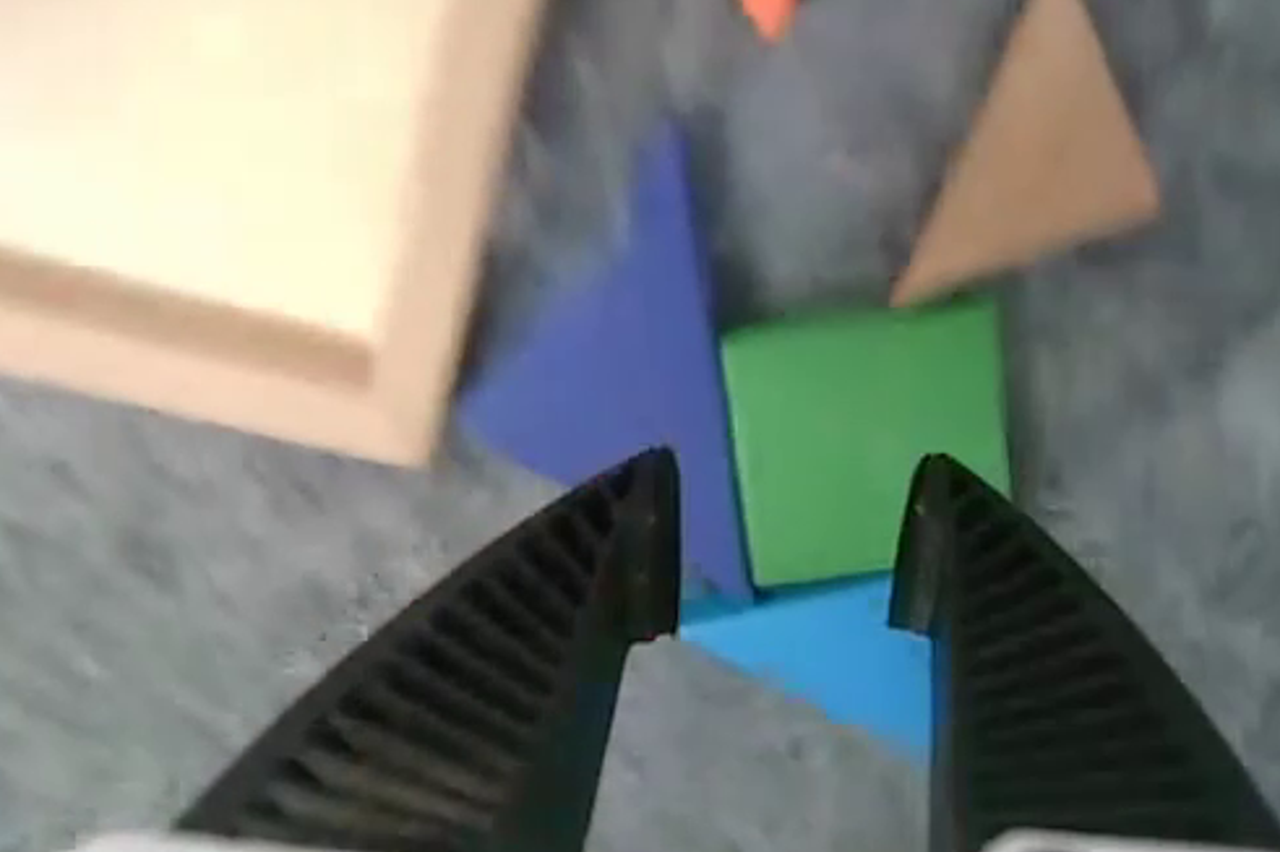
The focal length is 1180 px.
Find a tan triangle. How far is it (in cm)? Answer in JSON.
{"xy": [1036, 152], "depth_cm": 14.2}
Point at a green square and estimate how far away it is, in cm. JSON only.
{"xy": [866, 410], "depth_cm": 15.3}
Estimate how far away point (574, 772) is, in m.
0.095
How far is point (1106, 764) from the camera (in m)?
0.086
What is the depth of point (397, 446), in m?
0.156
